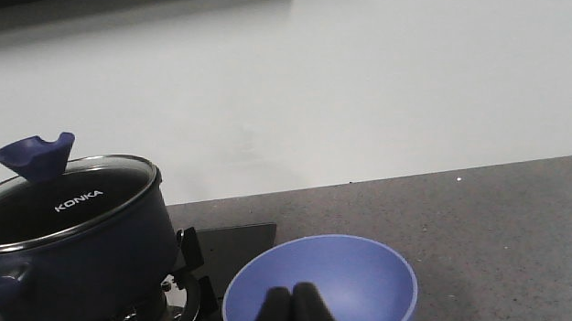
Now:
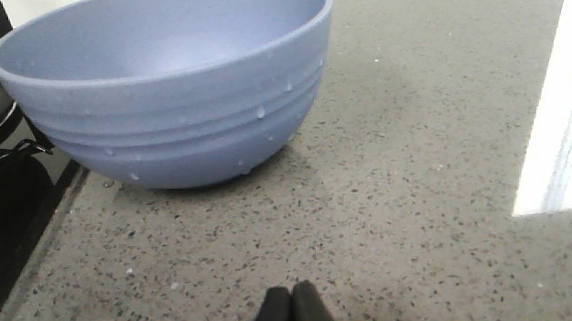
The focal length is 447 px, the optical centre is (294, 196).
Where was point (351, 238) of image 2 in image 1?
out of view
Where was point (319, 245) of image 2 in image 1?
out of view
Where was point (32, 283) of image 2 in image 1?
out of view
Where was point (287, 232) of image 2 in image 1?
out of view
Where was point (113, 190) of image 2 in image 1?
out of view
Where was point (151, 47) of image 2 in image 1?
[294, 274]
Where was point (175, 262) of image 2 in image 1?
out of view
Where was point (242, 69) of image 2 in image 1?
out of view
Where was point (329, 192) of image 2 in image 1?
out of view
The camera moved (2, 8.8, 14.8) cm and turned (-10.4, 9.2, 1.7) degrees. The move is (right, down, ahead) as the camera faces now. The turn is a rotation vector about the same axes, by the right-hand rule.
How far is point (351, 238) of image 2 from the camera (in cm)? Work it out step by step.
In image 1: out of view, so can't triangulate
Depth ≈ 18.2 cm
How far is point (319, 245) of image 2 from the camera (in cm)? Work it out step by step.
In image 1: out of view, so can't triangulate
Depth ≈ 18.1 cm
